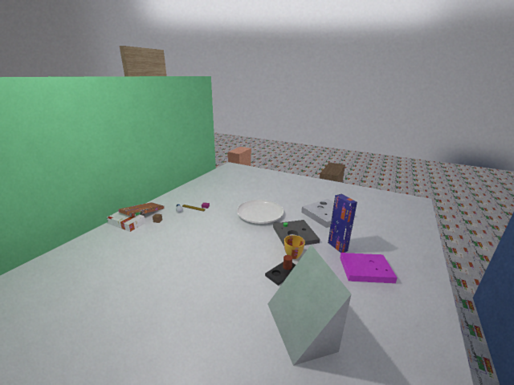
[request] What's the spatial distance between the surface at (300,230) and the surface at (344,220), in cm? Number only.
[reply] 16
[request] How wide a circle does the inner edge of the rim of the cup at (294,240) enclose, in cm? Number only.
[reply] 5
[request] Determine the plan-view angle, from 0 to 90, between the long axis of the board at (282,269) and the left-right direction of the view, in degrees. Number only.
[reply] 43
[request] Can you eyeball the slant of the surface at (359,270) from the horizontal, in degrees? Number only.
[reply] 0
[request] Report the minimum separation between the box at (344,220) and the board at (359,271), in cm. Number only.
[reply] 2
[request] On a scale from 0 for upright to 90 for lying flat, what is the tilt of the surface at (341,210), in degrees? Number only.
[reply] 0
